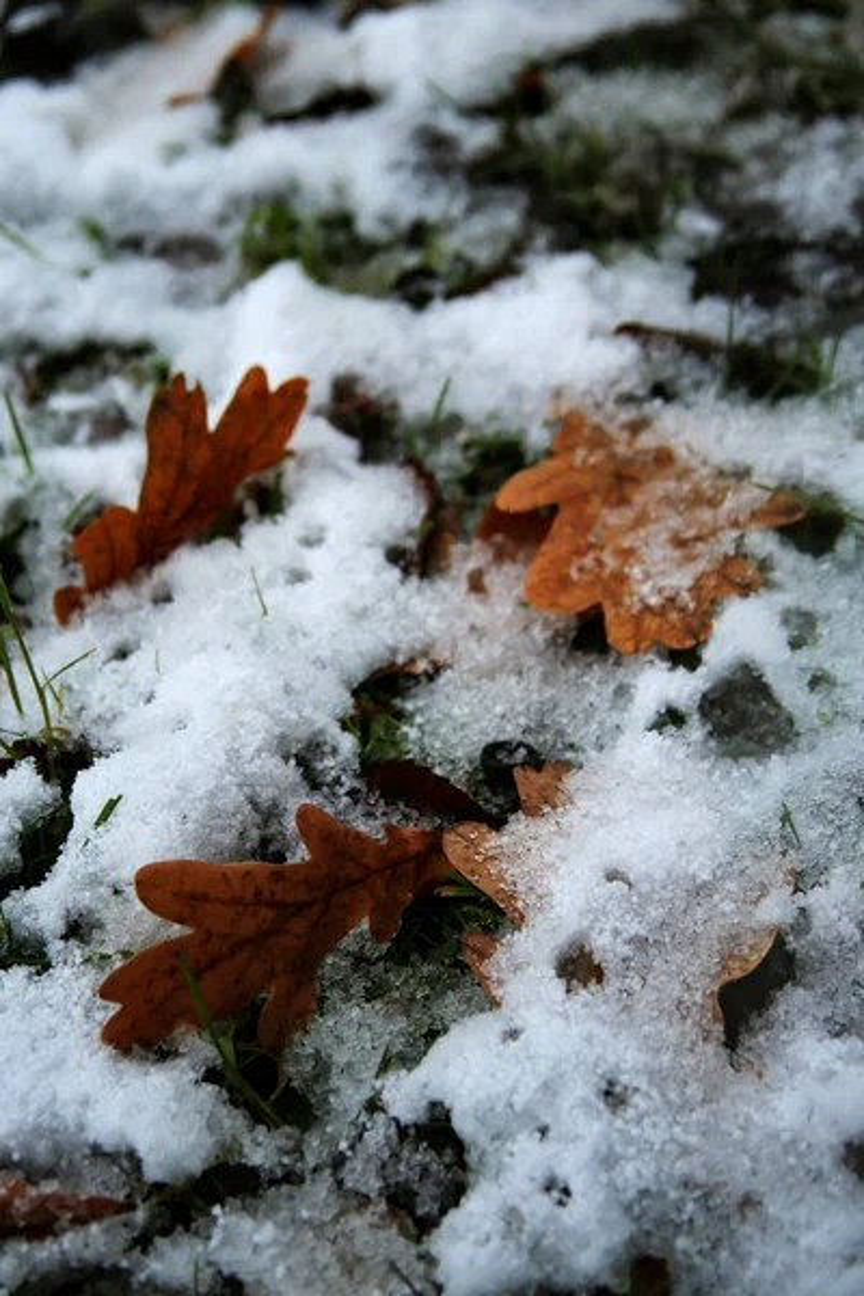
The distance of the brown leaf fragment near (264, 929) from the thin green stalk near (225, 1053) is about 3 cm.
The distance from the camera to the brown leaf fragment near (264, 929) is 34 cm.
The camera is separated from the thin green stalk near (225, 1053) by 33 cm.
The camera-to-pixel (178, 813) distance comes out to 36 cm.
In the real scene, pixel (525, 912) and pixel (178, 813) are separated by 9 cm, point to point.
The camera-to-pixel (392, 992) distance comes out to 35 cm.
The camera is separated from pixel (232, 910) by 34 cm.
